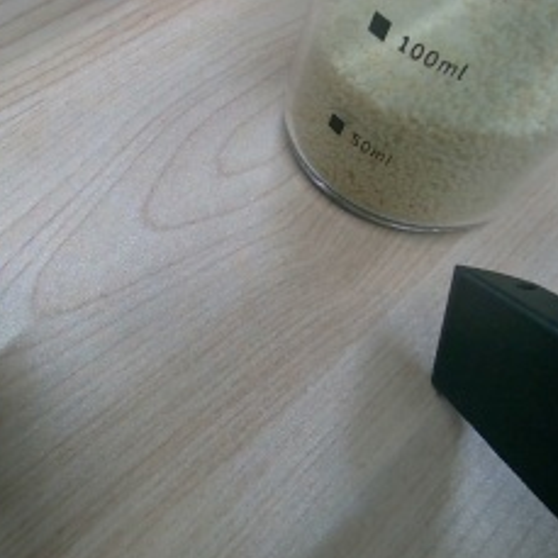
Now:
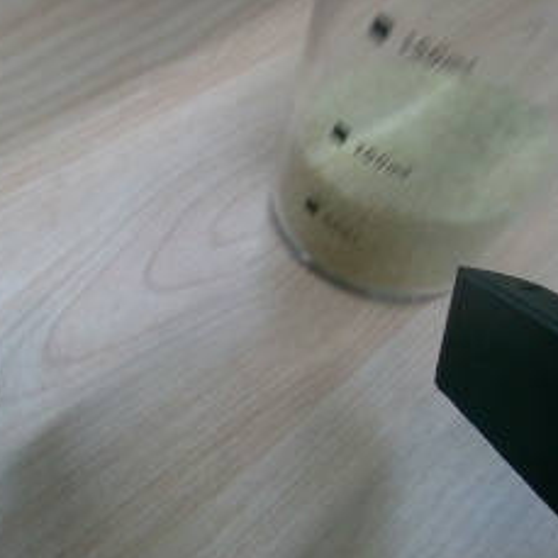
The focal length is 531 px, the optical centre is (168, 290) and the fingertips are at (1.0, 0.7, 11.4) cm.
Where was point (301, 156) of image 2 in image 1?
[324, 64]
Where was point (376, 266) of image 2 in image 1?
[410, 193]
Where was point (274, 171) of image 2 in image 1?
[286, 90]
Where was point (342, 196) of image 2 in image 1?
[375, 108]
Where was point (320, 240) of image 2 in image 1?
[343, 165]
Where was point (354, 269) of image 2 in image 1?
[383, 198]
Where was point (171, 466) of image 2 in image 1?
[182, 426]
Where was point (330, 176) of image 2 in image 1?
[360, 86]
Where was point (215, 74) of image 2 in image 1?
out of view
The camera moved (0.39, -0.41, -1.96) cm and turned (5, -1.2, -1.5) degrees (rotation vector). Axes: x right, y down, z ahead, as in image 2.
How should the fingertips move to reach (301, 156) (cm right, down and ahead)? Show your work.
In image 1: (324, 64)
Lens distortion: small
Corrected for the turn = (324, 64) rotated by (-5, 1.2, 1.5) degrees = (336, 120)
Shift in y = 120 - 156 = -36 px
Pixels from centre = 120 - 290 = -170 px
Depth = (focal length * move down - pixels from centre * move ahead) / shift = (531 * (-0.41) - (-170) * (-1.96)) / (-36) = (-217.71 - 333.2) / (-36) = -550.91 / (-36) = 15.3 cm
Right of the camera = (x - centre x) * depth / focal length = (301 - 168) * 15.3 / 531 = 3.8 cm
Down from the camera = (y - centre y) * depth / focal length = (156 - 290) * 15.3 / 531 = -3.9 cm
Offset = (right, down, depth) - fingertips = (3.8, -3.9, 15.3) - (1.0, 0.7, 11.4) = (2.8, -4.6, 3.9) cm
Would closing now pinch that exact spot? no
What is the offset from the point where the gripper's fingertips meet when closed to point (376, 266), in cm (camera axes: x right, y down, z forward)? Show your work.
In image 1: (410, 193)
Lens distortion: small
Corrected for the turn = (410, 193) rotated by (-5, 1.2, 1.5) degrees = (423, 246)
Shift in x = 423 - 376 = 47 px
Pixels from centre = 423 - 168 = 255 px
Depth = (focal length * move right - pixels from centre * move ahead) / shift = (531 * 0.39 - 255 * (-1.96)) / 47 = (207.09 - (-499.8)) / 47 = 706.89 / 47 = 15.0 cm
Right of the camera = (x - centre x) * depth / focal length = (376 - 168) * 15.0 / 531 = 5.9 cm
Down from the camera = (y - centre y) * depth / focal length = (266 - 290) * 15.0 / 531 = -0.7 cm
Offset = (right, down, depth) - fingertips = (5.9, -0.7, 15.0) - (1.0, 0.7, 11.4) = (4.9, -1.4, 3.6) cm
Would closing now pinch that exact spot? no
